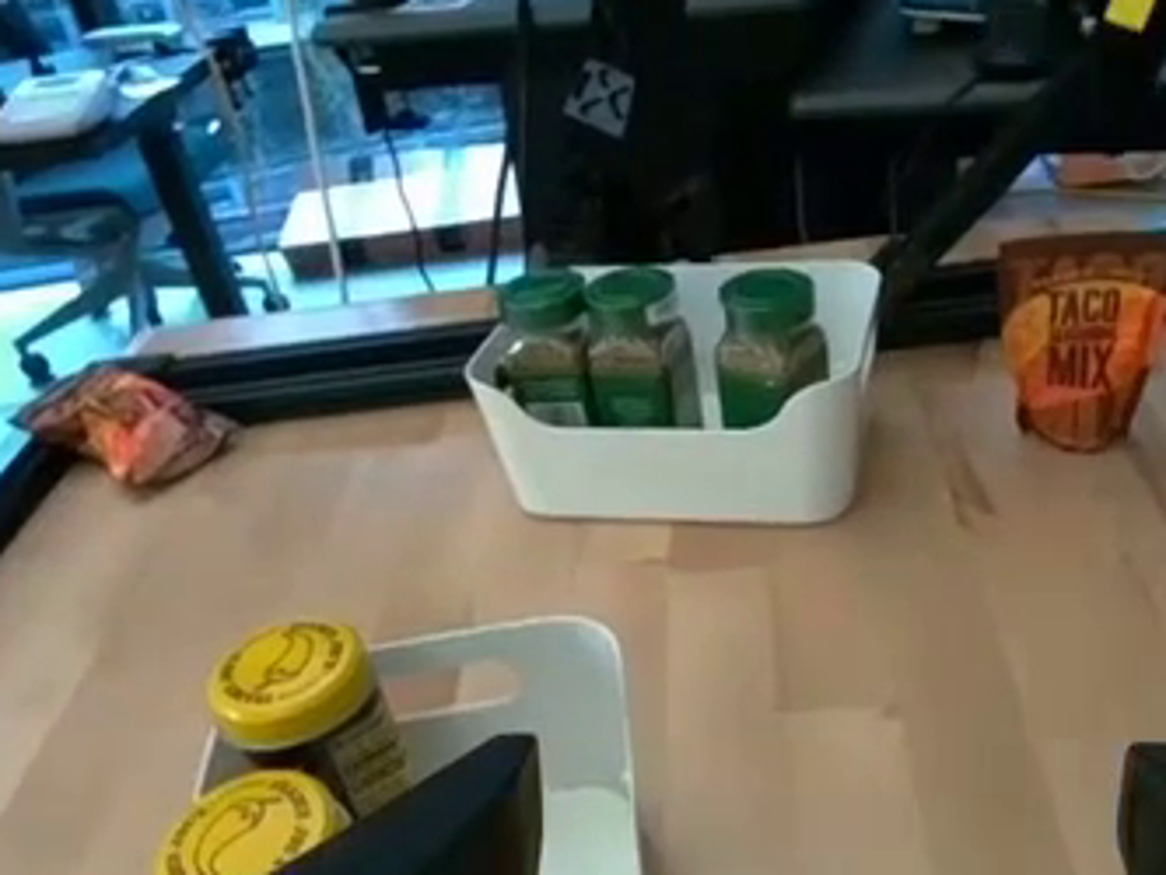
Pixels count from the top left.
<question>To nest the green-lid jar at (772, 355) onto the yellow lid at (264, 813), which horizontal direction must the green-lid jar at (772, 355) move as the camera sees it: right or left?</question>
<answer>left</answer>
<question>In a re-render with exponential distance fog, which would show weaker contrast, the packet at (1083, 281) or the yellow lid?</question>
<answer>the packet</answer>
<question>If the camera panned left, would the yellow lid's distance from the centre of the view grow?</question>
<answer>no</answer>
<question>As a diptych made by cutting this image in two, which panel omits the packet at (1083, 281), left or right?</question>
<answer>left</answer>
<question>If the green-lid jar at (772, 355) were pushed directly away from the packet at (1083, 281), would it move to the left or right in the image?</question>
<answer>left</answer>
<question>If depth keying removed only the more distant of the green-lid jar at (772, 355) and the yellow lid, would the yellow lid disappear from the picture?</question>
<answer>no</answer>
